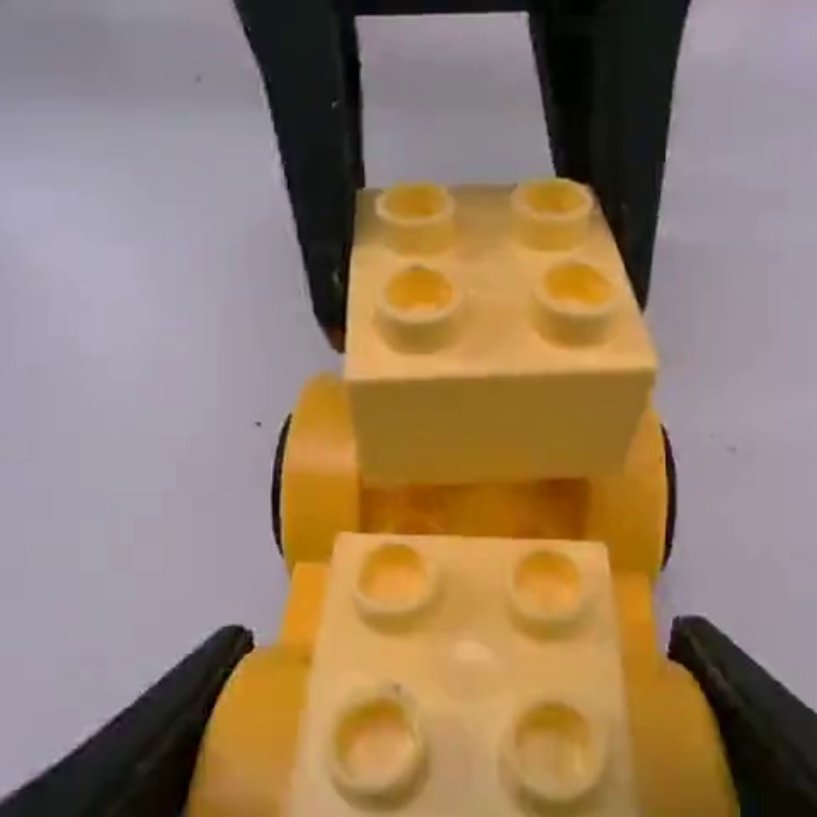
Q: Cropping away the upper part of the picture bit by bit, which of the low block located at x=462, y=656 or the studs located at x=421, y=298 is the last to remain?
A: The low block
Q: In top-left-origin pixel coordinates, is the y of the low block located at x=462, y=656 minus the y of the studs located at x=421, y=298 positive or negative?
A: Positive
